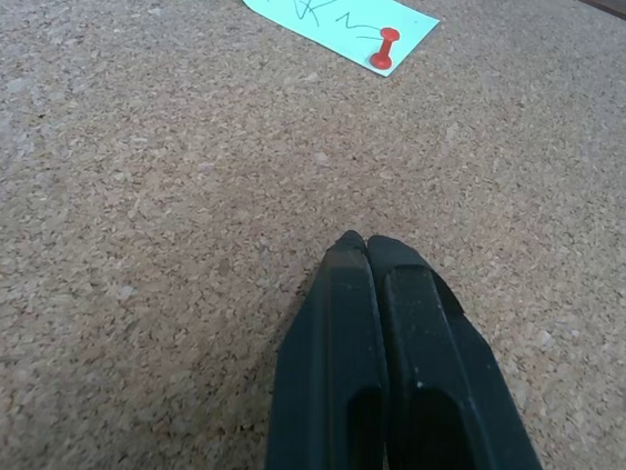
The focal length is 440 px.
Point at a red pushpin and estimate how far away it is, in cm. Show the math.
Position in the image: (385, 45)
Endpoints: (378, 68), (391, 28)
Apparent size = √((391 - 378)² + (68 - 28)²) = 42 px
True size ≈ 1.4 cm
Depth = focal length · true size / apparent size = 440 · 1.4 / 42 = 14.7 cm
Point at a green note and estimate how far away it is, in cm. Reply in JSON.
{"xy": [331, 11], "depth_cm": 17.1}
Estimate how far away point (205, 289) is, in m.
0.096
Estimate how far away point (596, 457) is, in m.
0.090
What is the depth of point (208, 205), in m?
0.109
